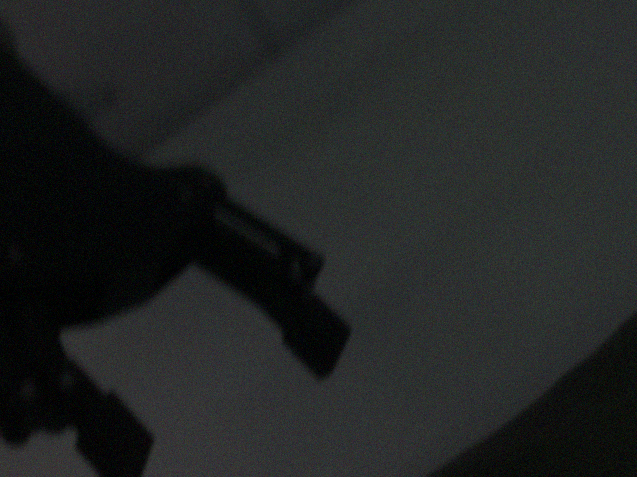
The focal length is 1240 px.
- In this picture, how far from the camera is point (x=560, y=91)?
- roughly 63.5 cm
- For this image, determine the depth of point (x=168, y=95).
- roughly 88.9 cm
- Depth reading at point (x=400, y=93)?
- roughly 73.5 cm
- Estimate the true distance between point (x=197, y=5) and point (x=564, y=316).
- roughly 46.8 cm
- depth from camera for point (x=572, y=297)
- roughly 49.8 cm
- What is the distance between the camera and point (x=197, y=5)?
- roughly 87.5 cm
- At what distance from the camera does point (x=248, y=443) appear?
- roughly 54.3 cm
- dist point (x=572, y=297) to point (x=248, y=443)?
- roughly 15.3 cm
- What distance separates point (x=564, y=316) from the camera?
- roughly 49.2 cm
